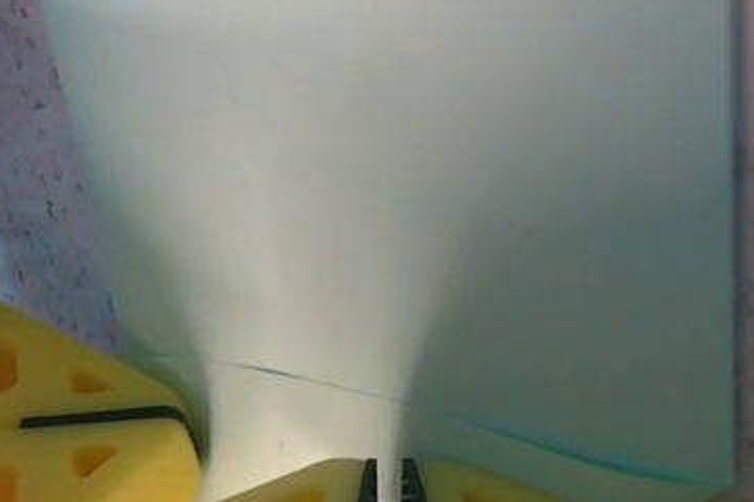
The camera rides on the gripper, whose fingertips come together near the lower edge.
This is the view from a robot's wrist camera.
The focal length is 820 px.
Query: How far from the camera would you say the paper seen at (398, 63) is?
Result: Estimated at 8 centimetres.
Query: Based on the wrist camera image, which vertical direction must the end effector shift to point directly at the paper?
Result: Direction: up.
